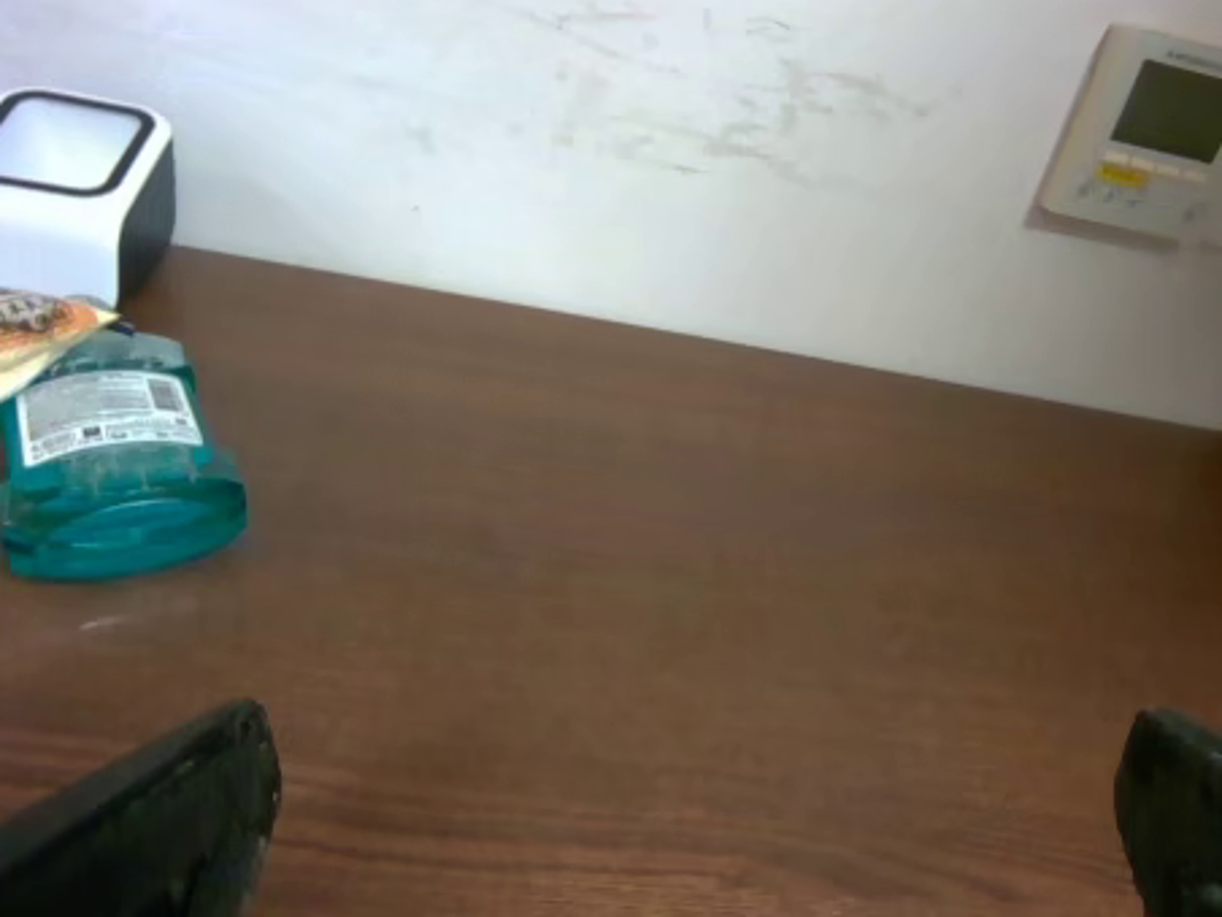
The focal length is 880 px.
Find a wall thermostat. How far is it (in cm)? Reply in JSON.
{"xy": [1155, 169], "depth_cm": 61.7}
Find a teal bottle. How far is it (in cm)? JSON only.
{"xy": [123, 488], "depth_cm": 31.0}
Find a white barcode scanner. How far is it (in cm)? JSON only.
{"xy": [44, 201], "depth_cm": 43.6}
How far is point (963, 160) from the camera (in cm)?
60.4
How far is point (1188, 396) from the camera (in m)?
0.720
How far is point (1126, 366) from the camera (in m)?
0.699
